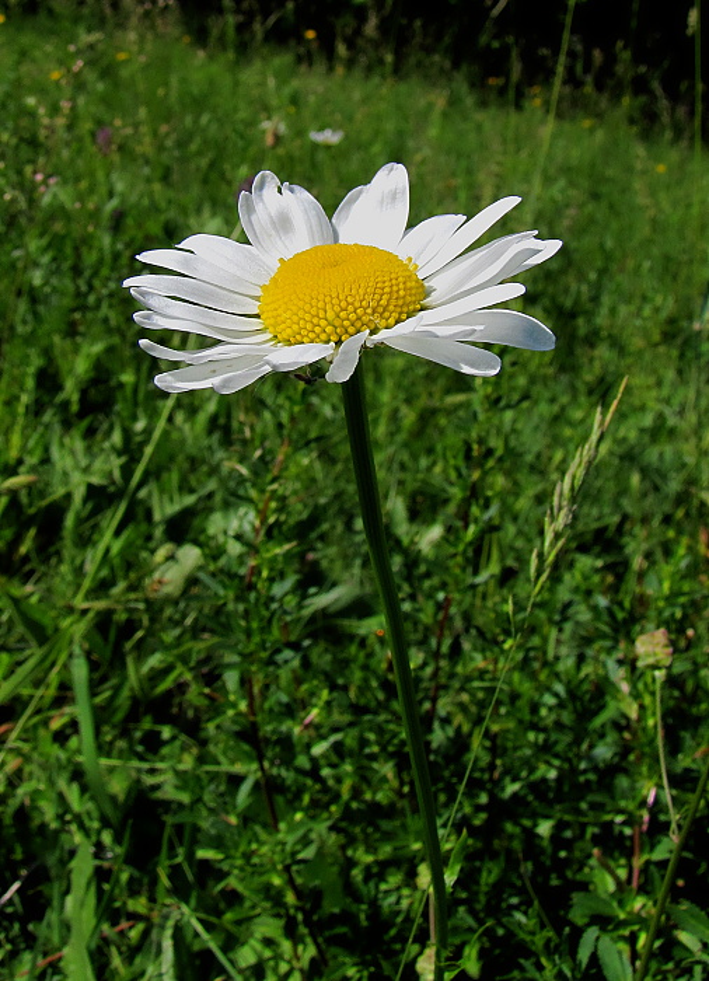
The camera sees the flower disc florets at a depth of 0.159 m.
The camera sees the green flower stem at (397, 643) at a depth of 0.151 m.
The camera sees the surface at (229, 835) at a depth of 0.212 m.
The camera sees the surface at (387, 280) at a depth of 0.164 m.
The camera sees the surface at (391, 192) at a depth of 0.187 m.
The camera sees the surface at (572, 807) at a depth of 0.216 m.
